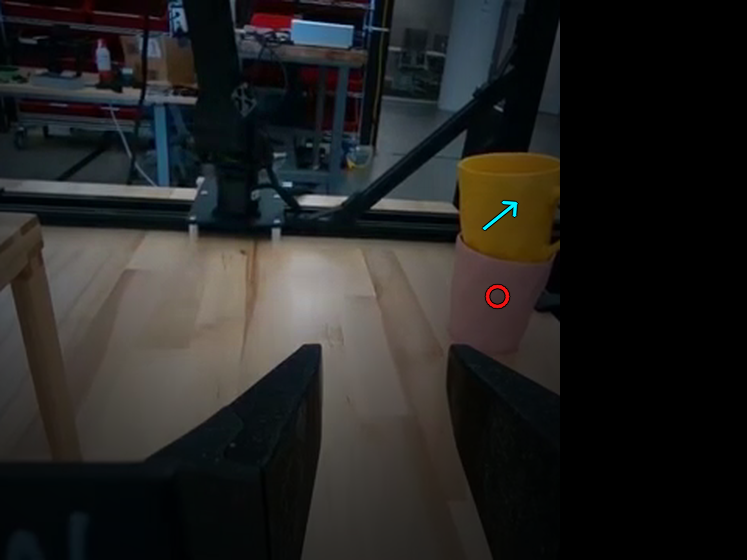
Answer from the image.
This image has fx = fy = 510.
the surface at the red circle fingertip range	36.3 cm
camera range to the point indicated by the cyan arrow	41.3 cm
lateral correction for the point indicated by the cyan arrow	right
